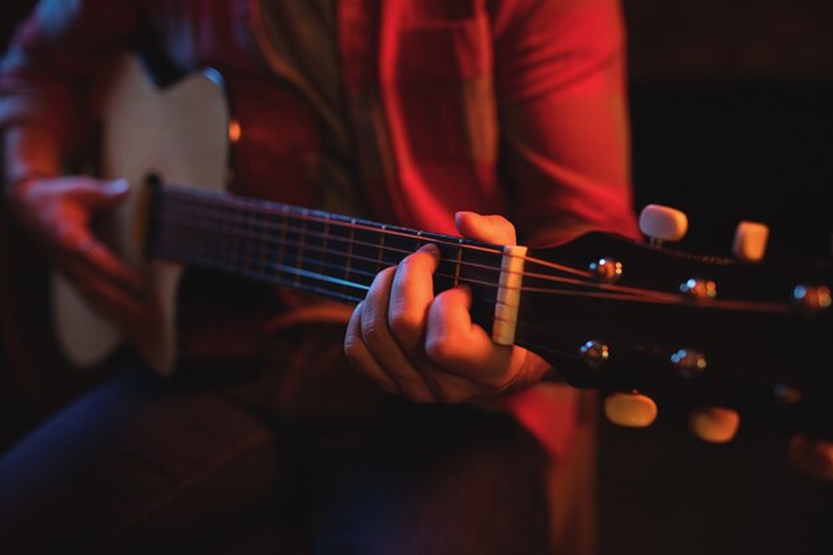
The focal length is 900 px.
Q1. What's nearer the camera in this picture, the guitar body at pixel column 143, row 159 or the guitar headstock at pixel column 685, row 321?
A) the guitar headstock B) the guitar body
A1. A)

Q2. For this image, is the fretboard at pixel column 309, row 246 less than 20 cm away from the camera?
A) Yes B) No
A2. B)

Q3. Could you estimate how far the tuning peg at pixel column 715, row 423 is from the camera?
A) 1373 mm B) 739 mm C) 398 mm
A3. C)

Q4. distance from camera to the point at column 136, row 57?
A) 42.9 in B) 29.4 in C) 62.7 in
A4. B)

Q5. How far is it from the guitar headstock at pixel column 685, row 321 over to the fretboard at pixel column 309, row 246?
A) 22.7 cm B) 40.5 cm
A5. A)

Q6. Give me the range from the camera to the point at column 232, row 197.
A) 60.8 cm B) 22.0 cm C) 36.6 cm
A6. A)

